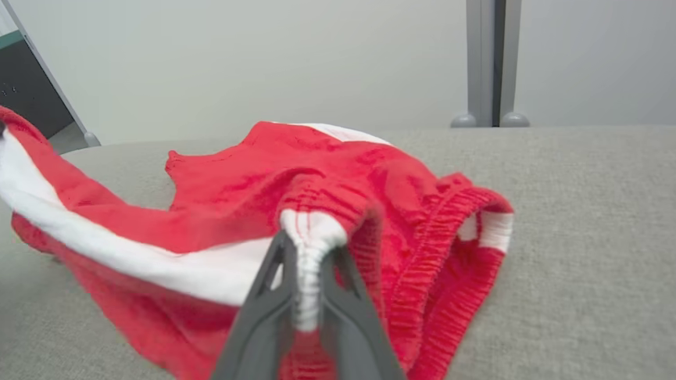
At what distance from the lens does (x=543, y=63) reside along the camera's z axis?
0.539 metres

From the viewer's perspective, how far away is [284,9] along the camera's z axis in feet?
2.033

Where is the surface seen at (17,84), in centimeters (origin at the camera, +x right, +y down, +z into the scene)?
(-154.5, -51.3, 174.1)

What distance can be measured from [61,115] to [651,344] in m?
2.475

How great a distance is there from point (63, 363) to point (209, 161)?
209 mm

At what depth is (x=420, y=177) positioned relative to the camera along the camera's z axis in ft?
0.659

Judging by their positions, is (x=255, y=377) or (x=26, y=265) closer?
(x=255, y=377)

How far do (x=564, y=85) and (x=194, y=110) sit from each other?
0.672 m

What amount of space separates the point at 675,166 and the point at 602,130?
0.249 ft

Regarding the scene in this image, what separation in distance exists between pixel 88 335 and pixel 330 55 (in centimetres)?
54.4

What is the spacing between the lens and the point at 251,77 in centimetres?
71.6

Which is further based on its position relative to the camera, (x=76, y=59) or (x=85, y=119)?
(x=85, y=119)

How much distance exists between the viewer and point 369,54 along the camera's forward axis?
0.613 m

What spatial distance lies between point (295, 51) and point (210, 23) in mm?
166

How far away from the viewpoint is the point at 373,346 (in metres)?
0.063

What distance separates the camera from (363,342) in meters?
0.064

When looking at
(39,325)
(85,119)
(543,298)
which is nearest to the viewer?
(543,298)

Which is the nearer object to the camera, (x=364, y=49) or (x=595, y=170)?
(x=595, y=170)

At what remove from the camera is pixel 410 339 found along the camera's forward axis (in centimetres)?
14.7

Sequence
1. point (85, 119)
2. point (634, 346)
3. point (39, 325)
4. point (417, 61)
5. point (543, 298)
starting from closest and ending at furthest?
point (634, 346) → point (543, 298) → point (39, 325) → point (417, 61) → point (85, 119)

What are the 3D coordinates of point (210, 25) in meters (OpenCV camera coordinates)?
(-0.227, -0.292, 0.681)

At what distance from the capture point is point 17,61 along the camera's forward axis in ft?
5.720

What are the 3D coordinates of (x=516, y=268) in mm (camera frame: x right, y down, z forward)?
(86, 38, 187)
